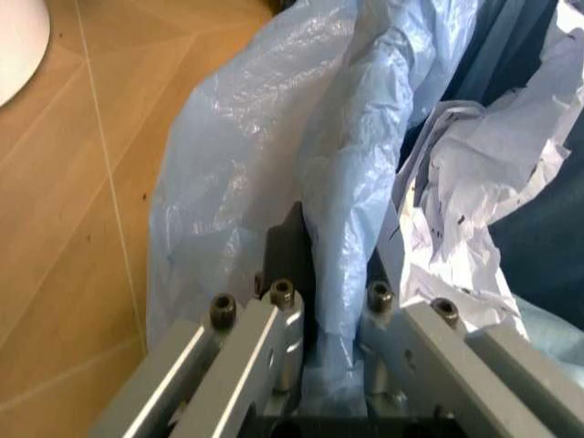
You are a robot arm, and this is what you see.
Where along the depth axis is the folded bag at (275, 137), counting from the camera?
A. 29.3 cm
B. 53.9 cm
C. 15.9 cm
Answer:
C
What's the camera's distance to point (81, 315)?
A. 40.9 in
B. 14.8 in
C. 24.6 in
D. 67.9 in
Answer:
B
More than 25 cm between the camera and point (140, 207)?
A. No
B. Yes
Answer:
B
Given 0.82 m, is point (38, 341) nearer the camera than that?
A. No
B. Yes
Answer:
B
